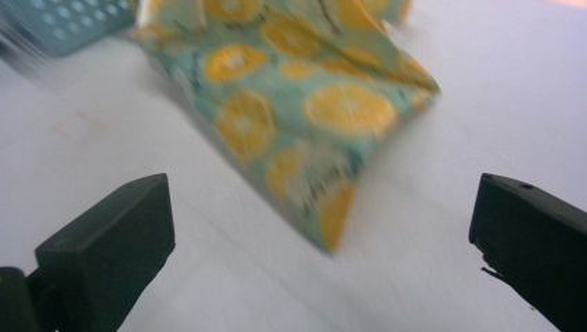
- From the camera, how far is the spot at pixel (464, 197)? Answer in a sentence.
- The spot at pixel (464, 197) is at a depth of 7.1 in.
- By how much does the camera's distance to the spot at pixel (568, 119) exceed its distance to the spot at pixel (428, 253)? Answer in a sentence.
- In this image, the spot at pixel (568, 119) is behind the spot at pixel (428, 253) by roughly 2.0 in.
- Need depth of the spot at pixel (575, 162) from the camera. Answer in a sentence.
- Relative to the camera, the spot at pixel (575, 162) sits at a depth of 7.5 in.
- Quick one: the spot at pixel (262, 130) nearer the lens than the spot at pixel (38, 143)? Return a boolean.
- true
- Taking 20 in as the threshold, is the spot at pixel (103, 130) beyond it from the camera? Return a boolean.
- false
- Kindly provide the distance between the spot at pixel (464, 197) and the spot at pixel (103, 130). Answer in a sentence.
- From the spot at pixel (464, 197) to the spot at pixel (103, 130) it is 10.6 in.
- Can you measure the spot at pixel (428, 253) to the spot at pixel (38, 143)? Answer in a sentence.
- The spot at pixel (428, 253) and the spot at pixel (38, 143) are 11.7 in apart.
